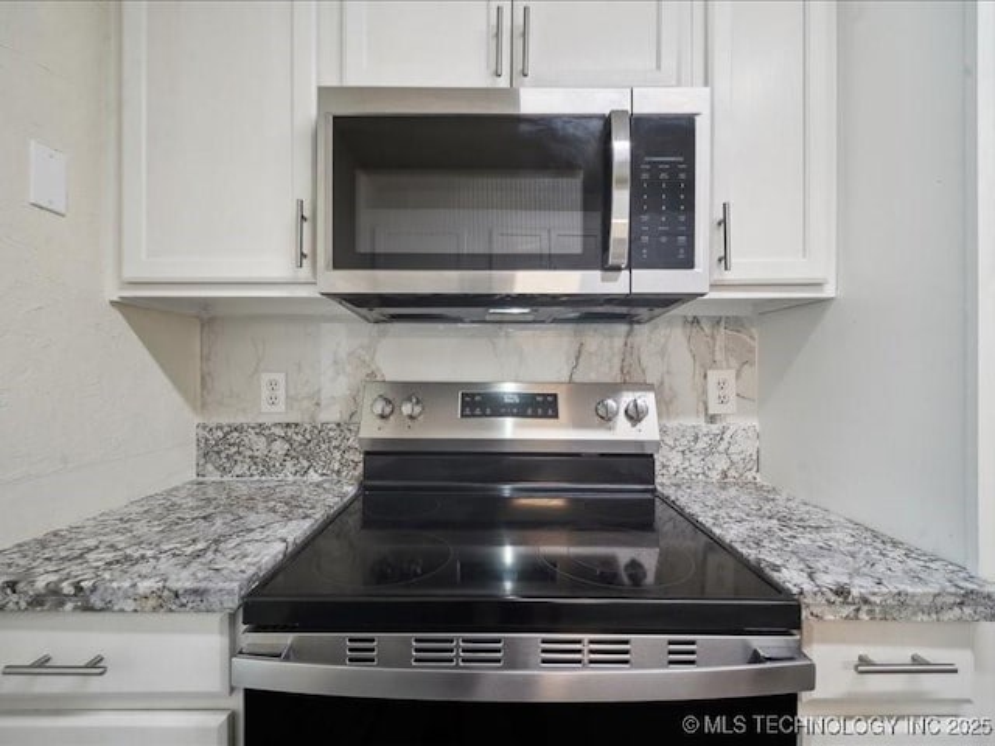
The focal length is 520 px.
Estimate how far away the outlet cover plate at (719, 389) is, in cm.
141.3
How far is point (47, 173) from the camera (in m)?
0.973
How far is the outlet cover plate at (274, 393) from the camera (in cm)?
141.7
